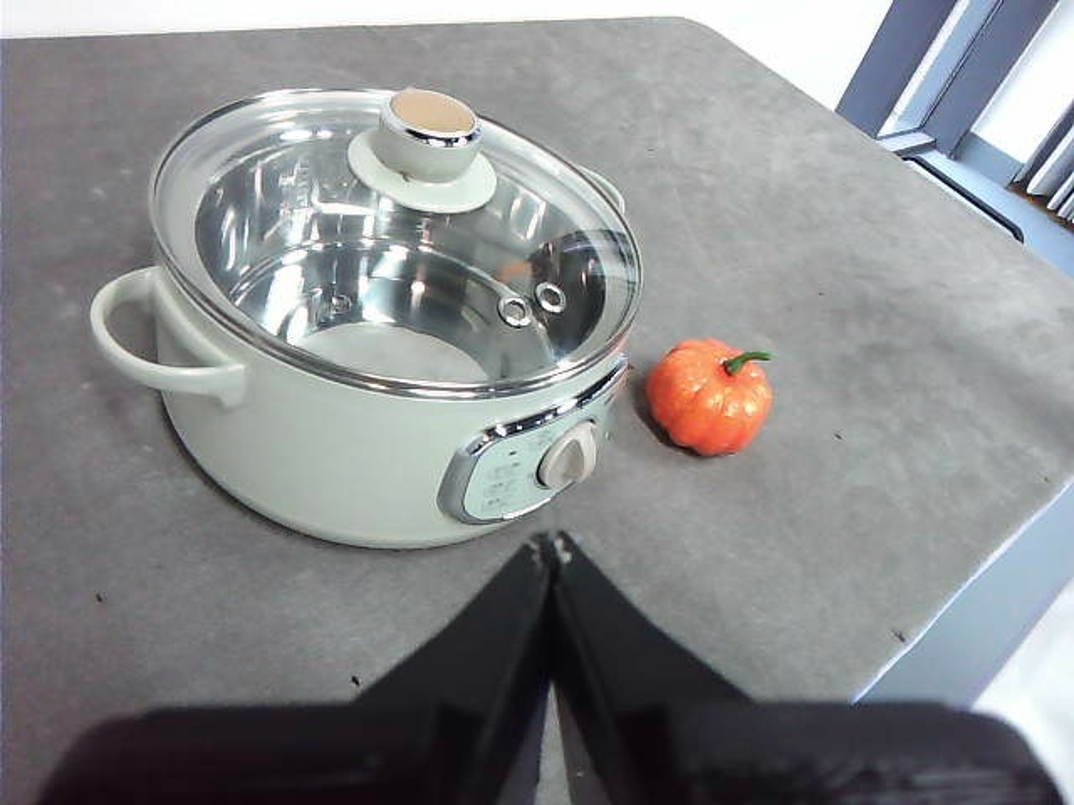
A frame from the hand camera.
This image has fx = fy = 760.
1. In image pixels, stepping by dx = x of the lid @ (311, 242) minus x of the orange pumpkin @ (710, 393) moves you which way, right or left?
(a) left (b) right
(a)
2. A scanner reads this picture one horizontal line at a time, beginning with the top line. Which of the lid @ (311, 242) or the orange pumpkin @ (710, 393) does it reach first?
(a) the lid (b) the orange pumpkin
(a)
3. Does a rightward nudge carry the lid @ (311, 242) away from the centre or toward the centre of the image?
(a) away from the centre (b) toward the centre
(b)
